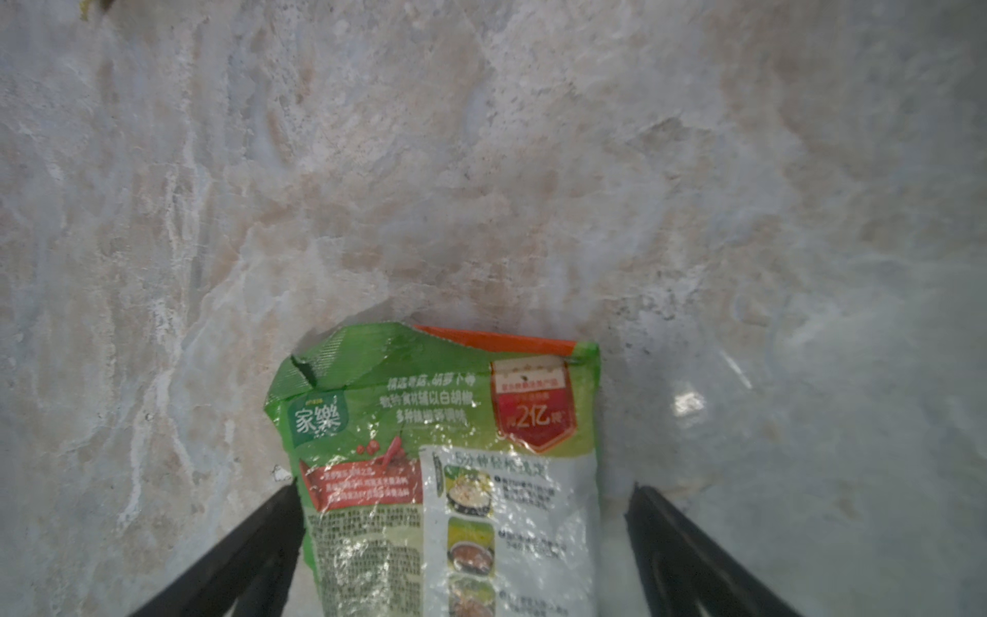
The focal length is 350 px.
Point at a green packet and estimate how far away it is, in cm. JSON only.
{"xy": [437, 429], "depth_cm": 11.3}
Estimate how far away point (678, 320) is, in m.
0.102
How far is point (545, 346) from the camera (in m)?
0.105
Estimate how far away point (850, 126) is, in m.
0.088
